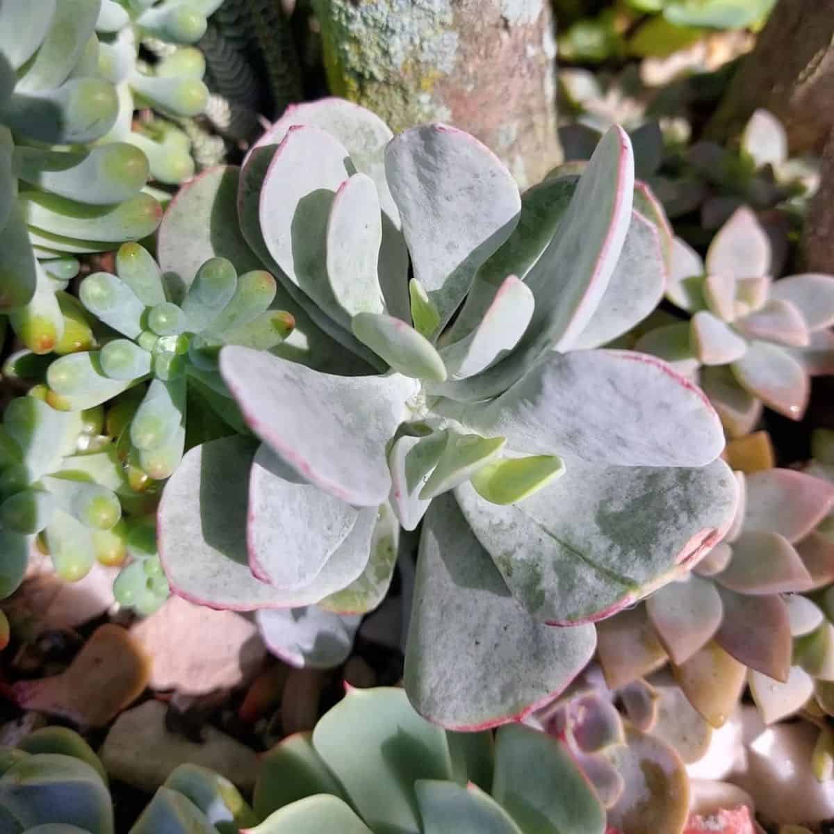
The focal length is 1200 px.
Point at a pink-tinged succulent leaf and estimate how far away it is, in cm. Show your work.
Position in the image: (601, 534)
Endpoints: (493, 559), (734, 504)
Span in pixels = sqrt((734 - 493)^2 + (559 - 504)^2) = 247 px
True span ≈ 8.5 cm
Depth = focal length * true span / span in pixels = 1200 * 8.5 / 247 = 41.3 cm
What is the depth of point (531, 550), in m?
0.425
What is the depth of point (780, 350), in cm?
53.5
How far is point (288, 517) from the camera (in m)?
0.391
